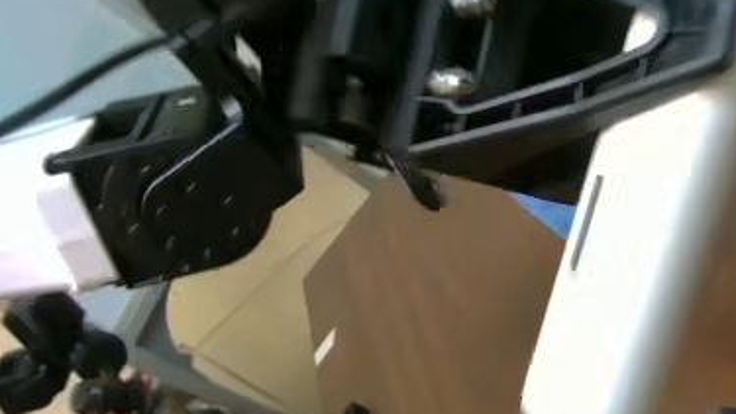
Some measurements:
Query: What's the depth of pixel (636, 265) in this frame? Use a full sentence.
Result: The camera sees pixel (636, 265) at a depth of 13 cm.
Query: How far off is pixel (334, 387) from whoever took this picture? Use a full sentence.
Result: The z-distance from the camera to pixel (334, 387) is 71 cm.
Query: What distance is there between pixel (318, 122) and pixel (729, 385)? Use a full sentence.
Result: The Euclidean distance from pixel (318, 122) to pixel (729, 385) measures 29 cm.
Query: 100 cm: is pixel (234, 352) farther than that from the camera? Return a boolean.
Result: True
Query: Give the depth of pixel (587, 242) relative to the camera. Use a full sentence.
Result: The camera is separated from pixel (587, 242) by 14 cm.
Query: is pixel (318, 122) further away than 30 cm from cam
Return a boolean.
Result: False
